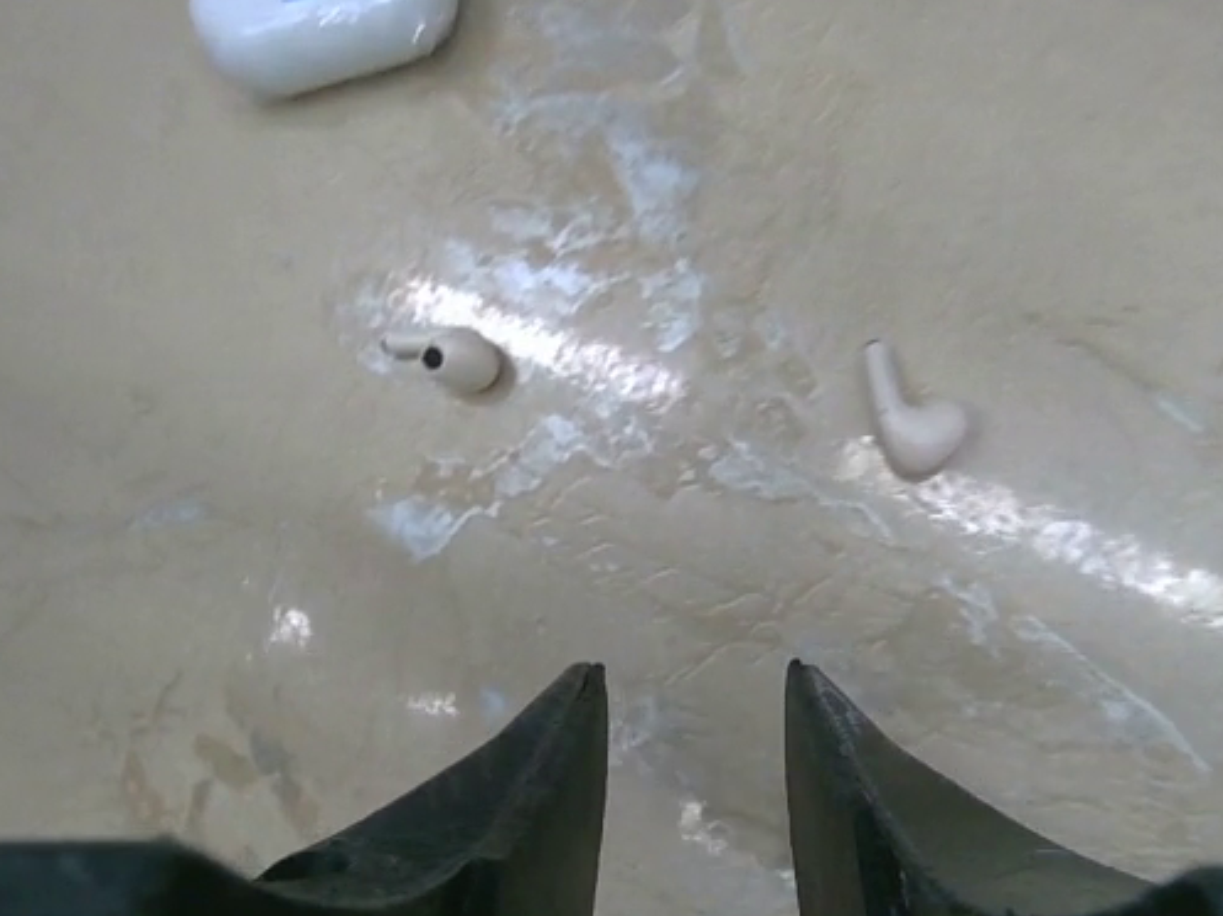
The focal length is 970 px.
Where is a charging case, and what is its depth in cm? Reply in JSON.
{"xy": [284, 25], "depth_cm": 22.5}
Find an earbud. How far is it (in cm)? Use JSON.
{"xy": [461, 358], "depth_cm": 22.2}
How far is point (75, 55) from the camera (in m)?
0.262
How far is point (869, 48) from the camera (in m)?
0.223
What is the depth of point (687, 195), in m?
0.229
